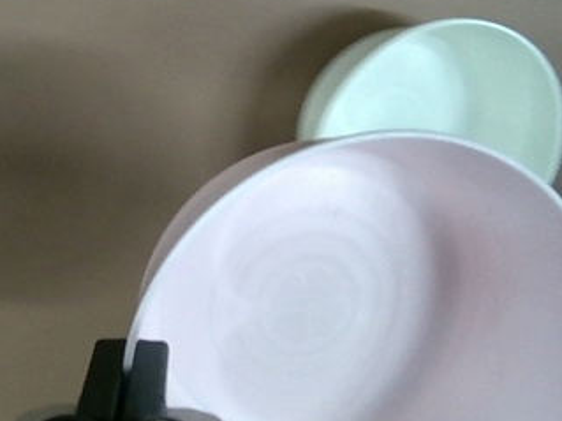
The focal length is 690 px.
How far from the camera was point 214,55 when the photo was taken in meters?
0.296

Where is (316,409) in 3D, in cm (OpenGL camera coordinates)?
(1.0, -5.9, -21.4)

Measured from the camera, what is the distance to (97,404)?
0.131 m

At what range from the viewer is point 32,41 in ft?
0.875

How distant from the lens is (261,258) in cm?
19.3

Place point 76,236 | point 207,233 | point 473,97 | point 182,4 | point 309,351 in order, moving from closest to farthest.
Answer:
point 207,233 < point 309,351 < point 182,4 < point 76,236 < point 473,97

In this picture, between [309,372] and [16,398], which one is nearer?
[309,372]

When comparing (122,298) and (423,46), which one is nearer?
(423,46)

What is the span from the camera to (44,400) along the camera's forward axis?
1.111 ft

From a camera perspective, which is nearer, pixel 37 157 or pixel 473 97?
pixel 37 157

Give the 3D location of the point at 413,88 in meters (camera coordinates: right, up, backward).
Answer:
(0.059, 0.055, -0.318)

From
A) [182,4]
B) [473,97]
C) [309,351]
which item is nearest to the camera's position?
[309,351]

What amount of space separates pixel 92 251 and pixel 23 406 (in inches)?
3.61

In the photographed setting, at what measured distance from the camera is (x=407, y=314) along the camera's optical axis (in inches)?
8.31

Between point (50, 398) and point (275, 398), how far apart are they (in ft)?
0.583

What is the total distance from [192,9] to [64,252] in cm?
12.6

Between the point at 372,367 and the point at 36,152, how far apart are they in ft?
0.548

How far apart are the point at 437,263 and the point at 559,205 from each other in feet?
0.139

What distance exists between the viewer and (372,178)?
0.192m

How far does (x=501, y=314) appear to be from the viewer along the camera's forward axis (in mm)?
201

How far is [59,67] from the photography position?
275 mm

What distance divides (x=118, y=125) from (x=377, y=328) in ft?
0.486

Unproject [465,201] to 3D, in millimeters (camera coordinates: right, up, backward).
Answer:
(48, 3, -189)
